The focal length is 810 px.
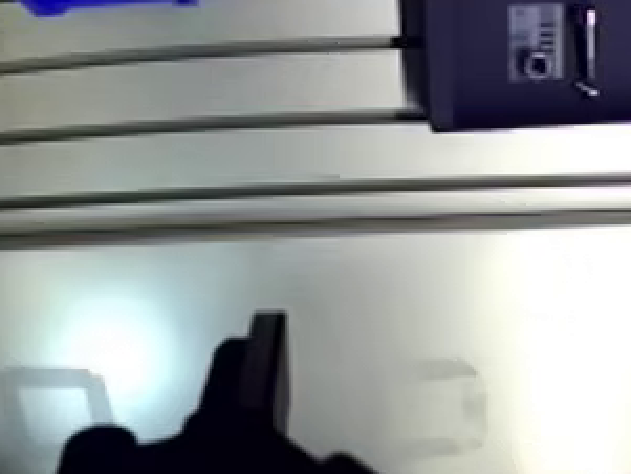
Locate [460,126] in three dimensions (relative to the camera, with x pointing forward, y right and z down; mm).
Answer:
(503, 91, -70)

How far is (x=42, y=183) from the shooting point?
1.795 ft

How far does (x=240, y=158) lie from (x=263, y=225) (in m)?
0.05

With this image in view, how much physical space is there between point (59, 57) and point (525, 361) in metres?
0.41

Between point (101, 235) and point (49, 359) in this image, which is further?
point (49, 359)

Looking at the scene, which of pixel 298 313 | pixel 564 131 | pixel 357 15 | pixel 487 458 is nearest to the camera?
pixel 357 15

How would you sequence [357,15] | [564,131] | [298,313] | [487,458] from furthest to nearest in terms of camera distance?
[487,458] → [298,313] → [564,131] → [357,15]

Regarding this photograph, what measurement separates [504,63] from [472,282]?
0.527ft

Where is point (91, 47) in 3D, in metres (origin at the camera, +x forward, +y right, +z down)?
(0.506, -0.148, -0.124)

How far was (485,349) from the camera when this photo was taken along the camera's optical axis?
0.60 m

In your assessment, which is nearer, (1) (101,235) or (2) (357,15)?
(2) (357,15)

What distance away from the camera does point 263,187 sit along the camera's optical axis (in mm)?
554

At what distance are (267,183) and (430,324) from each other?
159 millimetres

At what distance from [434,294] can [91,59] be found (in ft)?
0.96

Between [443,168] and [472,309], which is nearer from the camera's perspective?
[443,168]

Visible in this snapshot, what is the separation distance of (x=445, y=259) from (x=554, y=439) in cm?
20.2

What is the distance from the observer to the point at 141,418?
24.51 inches

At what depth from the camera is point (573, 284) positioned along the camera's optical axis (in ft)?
1.89

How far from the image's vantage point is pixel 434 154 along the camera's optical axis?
540 millimetres

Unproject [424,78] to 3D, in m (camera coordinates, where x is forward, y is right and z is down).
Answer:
(0.489, 0.067, -0.098)

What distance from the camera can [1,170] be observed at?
0.54 m

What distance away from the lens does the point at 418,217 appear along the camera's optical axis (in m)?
0.56

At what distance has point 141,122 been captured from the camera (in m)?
0.53
